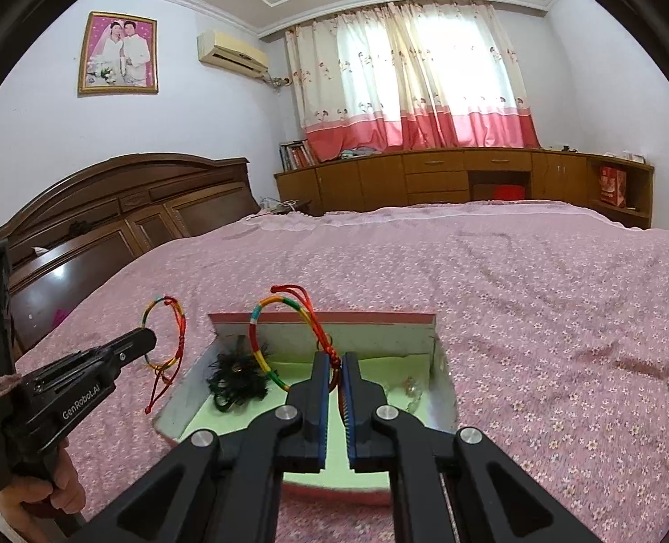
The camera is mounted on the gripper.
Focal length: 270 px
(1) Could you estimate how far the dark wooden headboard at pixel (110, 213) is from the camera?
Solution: ~36.2 inches
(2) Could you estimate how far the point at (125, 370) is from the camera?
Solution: ~14.3 inches
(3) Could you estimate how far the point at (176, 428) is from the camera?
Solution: ~9.1 inches
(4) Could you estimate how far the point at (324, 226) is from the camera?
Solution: ~44.3 inches
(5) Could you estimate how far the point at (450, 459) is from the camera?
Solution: ~2.3 inches
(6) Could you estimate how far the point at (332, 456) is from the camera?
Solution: ~8.1 inches
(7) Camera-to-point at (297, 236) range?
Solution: ~38.0 inches
